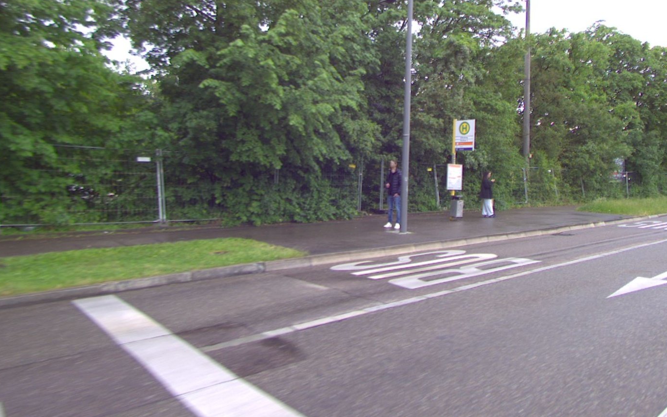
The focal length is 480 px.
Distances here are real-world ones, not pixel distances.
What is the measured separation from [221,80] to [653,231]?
1399 cm

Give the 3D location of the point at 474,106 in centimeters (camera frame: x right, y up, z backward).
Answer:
(597, 415, -2003)

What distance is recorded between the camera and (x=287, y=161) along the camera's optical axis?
15.6 metres

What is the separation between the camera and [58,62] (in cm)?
1029

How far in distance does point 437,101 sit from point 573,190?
14.7 m

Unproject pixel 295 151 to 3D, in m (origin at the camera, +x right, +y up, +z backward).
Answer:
(-1.08, 1.54, -13.44)

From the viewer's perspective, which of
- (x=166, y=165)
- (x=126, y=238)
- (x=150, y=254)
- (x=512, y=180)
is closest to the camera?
(x=150, y=254)

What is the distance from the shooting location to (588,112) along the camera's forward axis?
96.9ft

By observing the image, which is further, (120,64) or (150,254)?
(120,64)

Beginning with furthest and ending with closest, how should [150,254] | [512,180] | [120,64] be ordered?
[512,180] → [120,64] → [150,254]

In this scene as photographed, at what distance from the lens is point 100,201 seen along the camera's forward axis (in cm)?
1241

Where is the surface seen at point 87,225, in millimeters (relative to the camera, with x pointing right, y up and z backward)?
(-5886, -371, -11607)

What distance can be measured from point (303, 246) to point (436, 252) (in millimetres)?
2902

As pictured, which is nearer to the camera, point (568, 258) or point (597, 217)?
point (568, 258)

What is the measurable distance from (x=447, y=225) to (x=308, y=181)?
4.54 m

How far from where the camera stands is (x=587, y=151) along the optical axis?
27.9 m

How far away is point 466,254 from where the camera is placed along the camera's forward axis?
1011 centimetres

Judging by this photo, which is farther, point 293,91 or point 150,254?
point 293,91

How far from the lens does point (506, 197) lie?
887 inches

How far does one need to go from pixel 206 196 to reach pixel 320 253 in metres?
5.70

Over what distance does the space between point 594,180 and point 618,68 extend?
551 inches

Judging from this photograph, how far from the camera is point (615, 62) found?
41603 millimetres

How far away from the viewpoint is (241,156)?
40.6 feet
